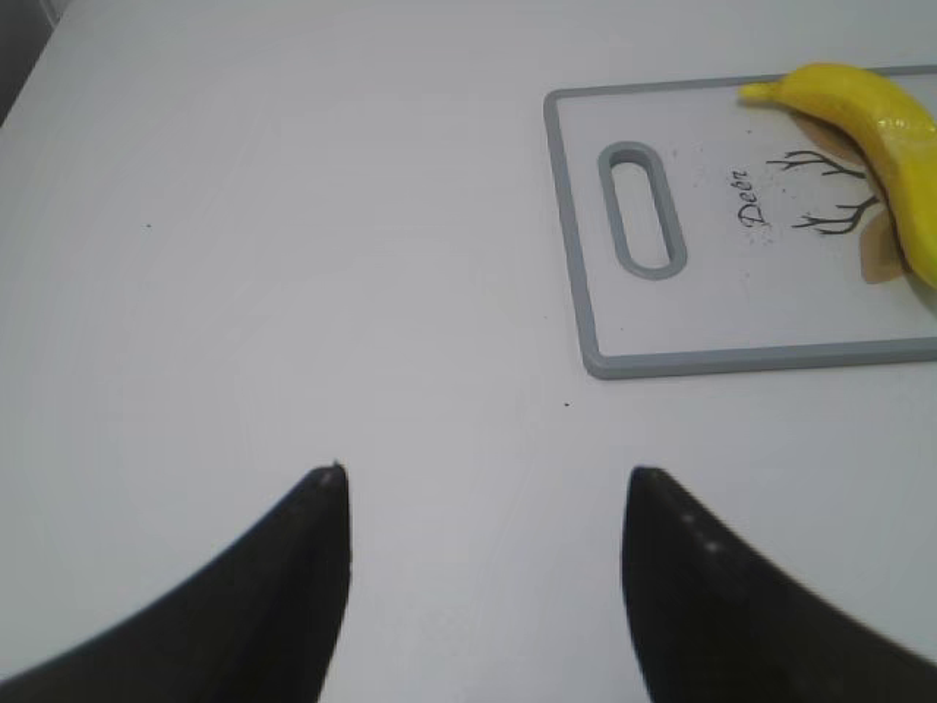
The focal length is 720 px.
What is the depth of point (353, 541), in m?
0.34
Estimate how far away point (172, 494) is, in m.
0.35
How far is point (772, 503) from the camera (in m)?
0.34
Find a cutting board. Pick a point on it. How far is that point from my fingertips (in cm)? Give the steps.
Where the fingertips would meet: at (486, 524), depth: about 12.0 cm
Cutting board: at (763, 264), depth: about 40.8 cm
Forward = object depth - fingertip depth = 40.8 - 12.0 = 28.8 cm
Right of the fingertips: about 16.2 cm
Down from the fingertips: about -6.9 cm
Straight-line distance = sqrt(forward^2 + right^2 + down^2) = sqrt(28.8^2 + 16.2^2 + (-6.9)^2) = 33.8 cm
